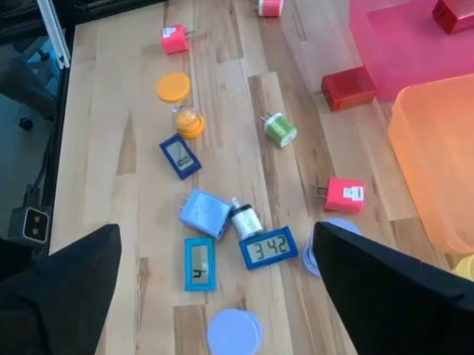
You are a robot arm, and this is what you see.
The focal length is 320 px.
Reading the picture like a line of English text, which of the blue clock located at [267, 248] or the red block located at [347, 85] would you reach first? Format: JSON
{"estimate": "the blue clock"}
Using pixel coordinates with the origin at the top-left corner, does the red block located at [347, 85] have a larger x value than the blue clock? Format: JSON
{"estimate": "yes"}
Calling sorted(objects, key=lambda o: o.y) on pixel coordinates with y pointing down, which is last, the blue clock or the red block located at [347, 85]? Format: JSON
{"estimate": "the blue clock"}
